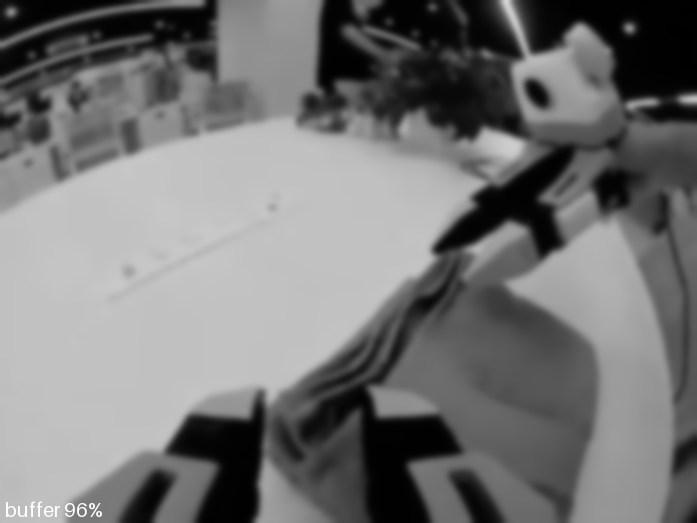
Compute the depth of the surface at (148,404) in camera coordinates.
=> 14.2 cm
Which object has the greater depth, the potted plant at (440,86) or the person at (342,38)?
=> the person
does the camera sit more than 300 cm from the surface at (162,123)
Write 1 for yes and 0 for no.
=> 0
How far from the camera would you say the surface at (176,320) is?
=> 20.6 cm
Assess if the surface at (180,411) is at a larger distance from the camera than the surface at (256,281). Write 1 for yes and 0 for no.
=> 0
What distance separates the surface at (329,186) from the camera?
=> 45.4 cm
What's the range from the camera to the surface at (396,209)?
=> 40.3 cm
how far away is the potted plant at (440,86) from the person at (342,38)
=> 102.2 cm
